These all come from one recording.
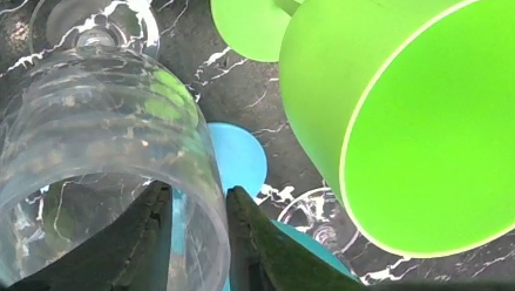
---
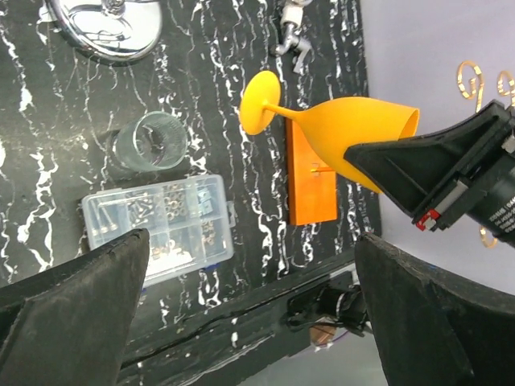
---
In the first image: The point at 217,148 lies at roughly 0.31 meters from the camera.
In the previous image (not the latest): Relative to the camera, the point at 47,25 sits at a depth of 0.25 meters.
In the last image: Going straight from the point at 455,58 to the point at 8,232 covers 0.84 meters.
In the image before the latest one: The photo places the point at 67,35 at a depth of 0.26 meters.
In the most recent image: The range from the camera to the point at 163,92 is 0.53 meters.
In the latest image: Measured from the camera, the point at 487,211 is 0.25 meters away.
